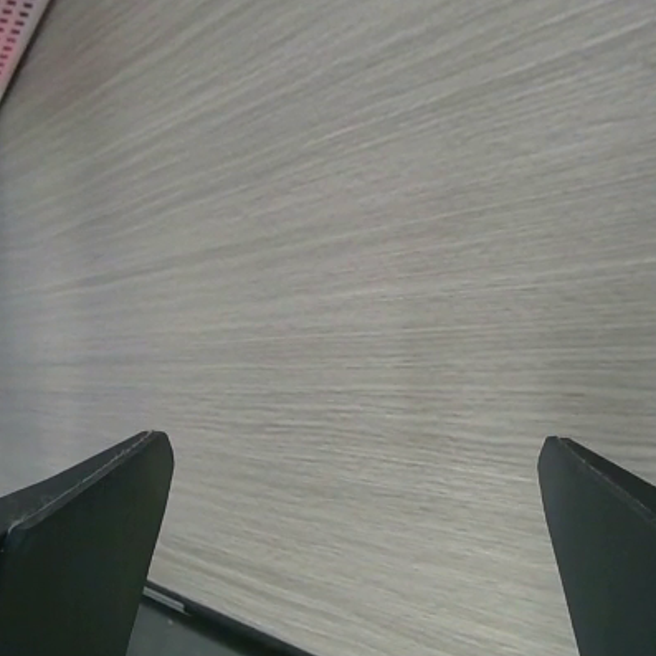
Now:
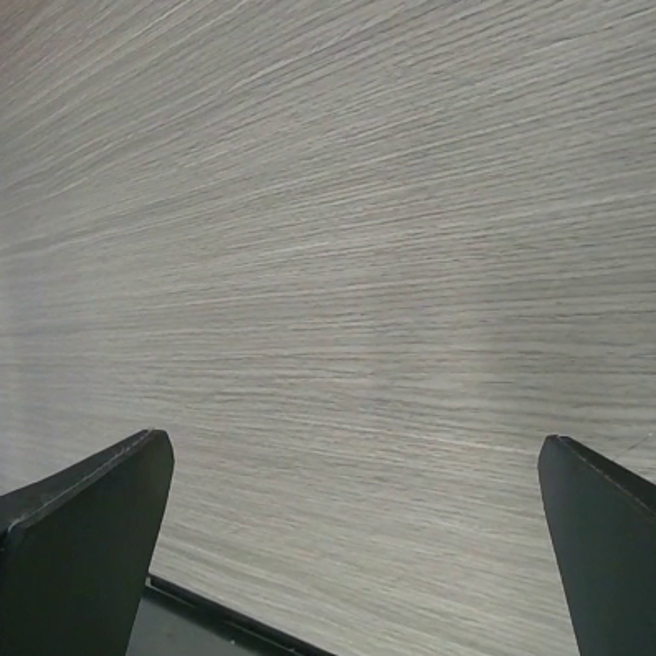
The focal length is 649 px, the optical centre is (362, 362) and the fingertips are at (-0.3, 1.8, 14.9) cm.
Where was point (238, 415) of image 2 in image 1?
[288, 446]
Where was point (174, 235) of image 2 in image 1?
[235, 277]
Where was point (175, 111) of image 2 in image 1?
[245, 165]
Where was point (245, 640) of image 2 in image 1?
out of view
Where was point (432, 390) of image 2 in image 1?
[478, 427]
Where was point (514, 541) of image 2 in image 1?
[554, 570]
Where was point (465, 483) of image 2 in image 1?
[508, 514]
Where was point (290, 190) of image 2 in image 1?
[351, 240]
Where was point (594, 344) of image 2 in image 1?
[634, 388]
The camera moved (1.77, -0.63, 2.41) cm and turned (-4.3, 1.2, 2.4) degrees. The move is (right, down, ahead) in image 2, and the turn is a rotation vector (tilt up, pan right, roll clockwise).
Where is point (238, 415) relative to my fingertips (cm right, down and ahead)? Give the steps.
Match in image 1: (288, 446)
Lens distortion: small
With the camera's turn undone = (288, 446) rotated by (4.3, -1.2, -2.4) degrees = (277, 400)
Shift in x = 277 − 238 = 39 px
Pixels from centre = 277 − 362 = -85 px
Depth = (focal length × move right − pixels from centre × move ahead) ÷ shift = (649 × 1.77 − (-85) × 2.41) ÷ 39 = (1148.73 − (-204.85)) ÷ 39 = 1353.58 ÷ 39 = 34.7 cm
Right of the camera = (x − centre x) × depth ÷ focal length = (238 − 362) × 34.7 ÷ 649 = -6.6 cm
Down from the camera = (y − centre y) × depth ÷ focal length = (415 − 362) × 34.7 ÷ 649 = 2.8 cm
Offset = (right, down, depth) − fingertips = (-6.6, 2.8, 34.7) − (-0.3, 1.8, 14.9) = (-6.3, 1.0, 19.8) cm
Between the fingers? no
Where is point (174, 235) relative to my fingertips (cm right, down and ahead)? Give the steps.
Match in image 1: (235, 277)
Lens distortion: small
With the camera's turn undone = (235, 277) rotated by (4.3, -1.2, -2.4) degrees = (215, 232)
Shift in x = 215 − 174 = 41 px
Pixels from centre = 215 − 362 = -147 px
Depth = (focal length × move right − pixels from centre × move ahead) ÷ shift = (649 × 1.77 − (-147) × 2.41) ÷ 41 = (1148.73 − (-354.27)) ÷ 41 = 1503 ÷ 41 = 36.7 cm
Right of the camera = (x − centre x) × depth ÷ focal length = (174 − 362) × 36.7 ÷ 649 = -10.6 cm
Down from the camera = (y − centre y) × depth ÷ focal length = (235 − 362) × 36.7 ÷ 649 = -7.2 cm
Offset = (right, down, depth) − fingertips = (-10.6, -7.2, 36.7) − (-0.3, 1.8, 14.9) = (-10.3, -9.0, 21.8) cm
Between the fingers? no
